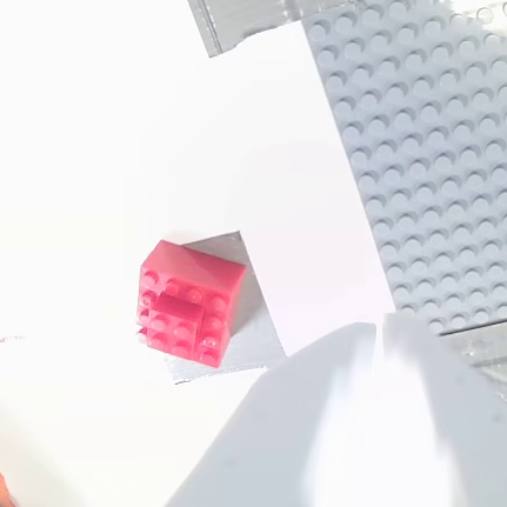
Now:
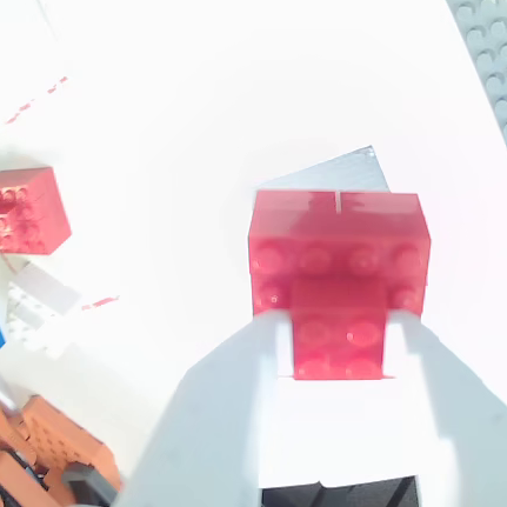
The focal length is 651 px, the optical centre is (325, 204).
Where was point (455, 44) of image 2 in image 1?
[331, 138]
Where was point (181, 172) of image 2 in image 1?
[61, 234]
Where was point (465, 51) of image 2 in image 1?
[340, 146]
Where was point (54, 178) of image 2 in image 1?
out of view
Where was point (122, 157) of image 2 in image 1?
[10, 212]
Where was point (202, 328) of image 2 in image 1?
[79, 379]
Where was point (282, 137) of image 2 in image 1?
[155, 213]
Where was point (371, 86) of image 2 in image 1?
[242, 173]
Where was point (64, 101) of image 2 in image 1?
out of view
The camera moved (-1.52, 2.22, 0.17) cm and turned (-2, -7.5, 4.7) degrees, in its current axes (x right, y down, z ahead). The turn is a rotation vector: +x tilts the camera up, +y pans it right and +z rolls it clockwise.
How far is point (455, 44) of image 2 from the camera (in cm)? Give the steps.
Same point in image 1: (331, 138)
Lens distortion: too large to triangulate
Depth by eye ≈ 19.4 cm
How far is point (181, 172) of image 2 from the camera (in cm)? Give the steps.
Same point in image 1: (61, 234)
Lens distortion: too large to triangulate
Depth by eye ≈ 23.6 cm
